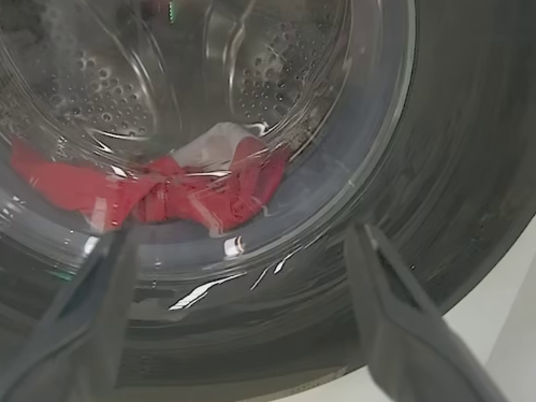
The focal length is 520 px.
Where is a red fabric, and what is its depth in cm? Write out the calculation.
Location: (218, 201)
Edges: (35, 187), (277, 185)
Span in the image = √((277 − 35)² + (187 − 185)²) = 242 px
True span ≈ 18.5 cm
Depth = focal length × true span / span in the image = 520 × 18.5 / 242 = 39.8 cm
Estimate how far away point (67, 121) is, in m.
0.388
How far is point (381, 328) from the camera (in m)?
0.080
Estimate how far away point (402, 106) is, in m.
0.326
